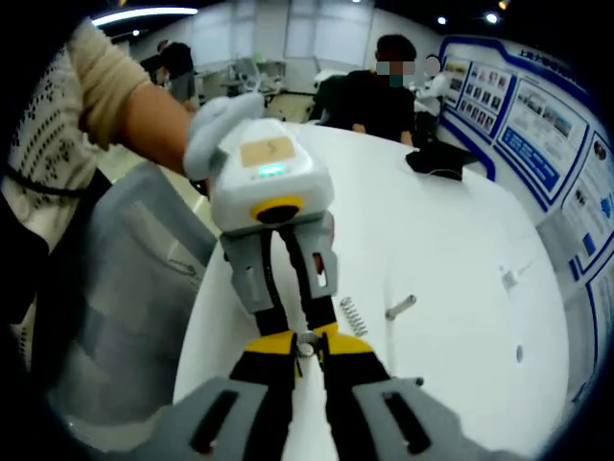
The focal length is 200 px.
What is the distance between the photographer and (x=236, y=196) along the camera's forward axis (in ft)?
0.278

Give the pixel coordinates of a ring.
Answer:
[307, 343]

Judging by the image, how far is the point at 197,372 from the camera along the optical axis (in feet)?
0.550

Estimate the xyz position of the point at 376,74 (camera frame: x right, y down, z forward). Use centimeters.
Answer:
(33.8, -83.4, 74.2)

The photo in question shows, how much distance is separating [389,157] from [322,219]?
1.542 ft

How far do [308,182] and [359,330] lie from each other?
20.0 cm

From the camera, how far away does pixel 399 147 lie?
57.6 centimetres

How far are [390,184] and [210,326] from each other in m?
0.438

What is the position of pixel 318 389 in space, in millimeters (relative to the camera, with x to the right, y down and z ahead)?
(9, 167, 177)

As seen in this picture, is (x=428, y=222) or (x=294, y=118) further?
(x=294, y=118)

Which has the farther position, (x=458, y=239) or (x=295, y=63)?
(x=295, y=63)

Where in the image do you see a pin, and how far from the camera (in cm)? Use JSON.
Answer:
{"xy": [401, 306], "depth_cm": 20.8}

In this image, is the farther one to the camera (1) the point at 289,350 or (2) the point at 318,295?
(2) the point at 318,295

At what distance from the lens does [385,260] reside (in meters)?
0.294

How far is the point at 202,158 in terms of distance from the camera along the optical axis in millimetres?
86

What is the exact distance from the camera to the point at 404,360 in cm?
20.1

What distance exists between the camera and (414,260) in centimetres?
30.0

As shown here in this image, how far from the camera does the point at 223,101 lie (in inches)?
3.39

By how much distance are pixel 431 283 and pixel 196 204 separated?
1701 millimetres
